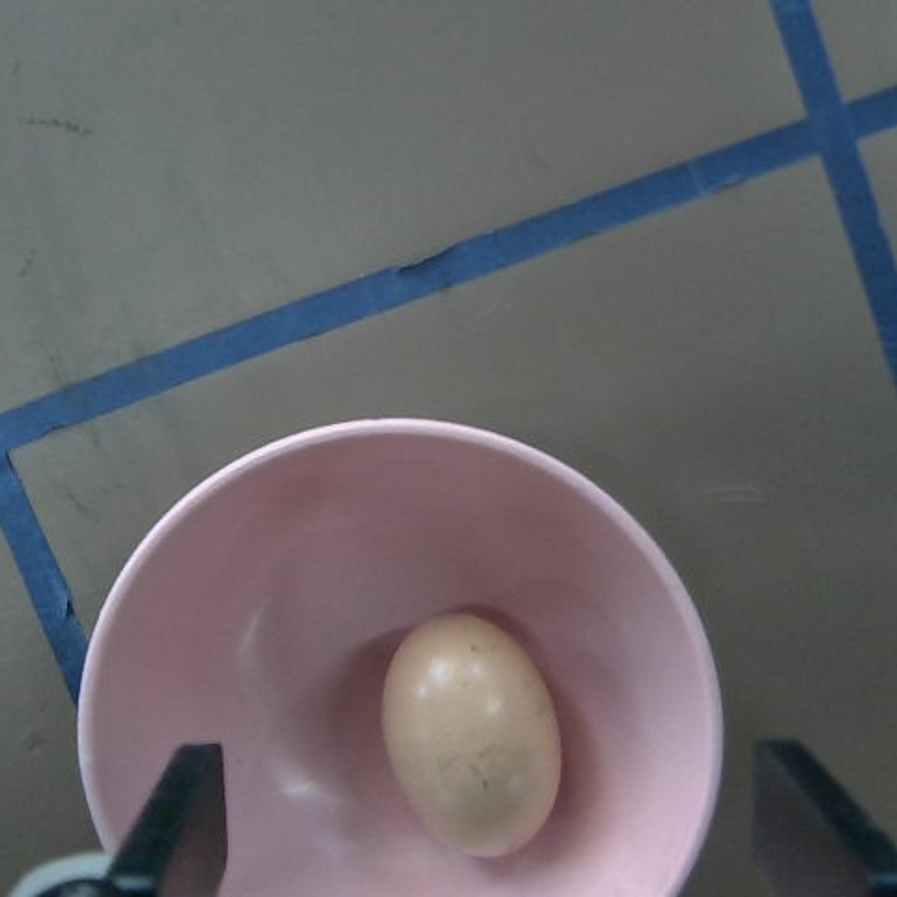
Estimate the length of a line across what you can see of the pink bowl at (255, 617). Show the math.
Real size ≈ 13.0 cm
Opposite edges: (88, 658), (711, 658)
Size in the image = 711 - 88 = 623 px
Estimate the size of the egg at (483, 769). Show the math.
Real size ≈ 5.7 cm
Opposite edges: (433, 619), (511, 852)
Size in the image = sqrt((511 - 433)^2 + (852 - 619)^2) = 246 px
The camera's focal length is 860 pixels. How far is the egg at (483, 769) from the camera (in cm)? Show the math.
Distance = focal length * real size / size in the image = 860 * 5.7 / 246 = 19.9 cm
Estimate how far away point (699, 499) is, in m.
0.23
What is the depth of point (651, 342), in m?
0.23
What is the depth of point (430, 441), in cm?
17.9
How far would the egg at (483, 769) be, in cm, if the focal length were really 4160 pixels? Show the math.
Distance = focal length * real size / size in the image = 4160 * 5.7 / 246 = 96.4 cm
